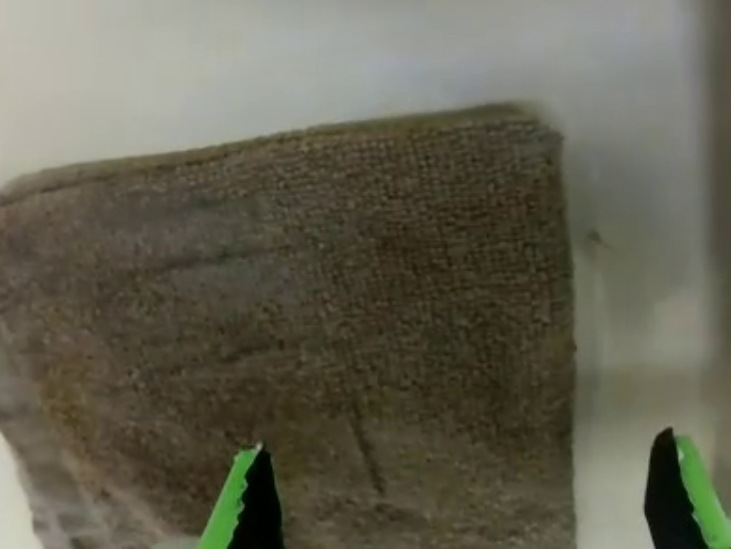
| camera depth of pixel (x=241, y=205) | 147mm |
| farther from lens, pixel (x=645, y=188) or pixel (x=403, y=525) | pixel (x=403, y=525) |
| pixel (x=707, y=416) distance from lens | 158mm |
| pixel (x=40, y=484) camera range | 189mm |
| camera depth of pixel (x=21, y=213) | 158mm |
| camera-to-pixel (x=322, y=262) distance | 149mm |
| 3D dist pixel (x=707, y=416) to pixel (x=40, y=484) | 192mm |
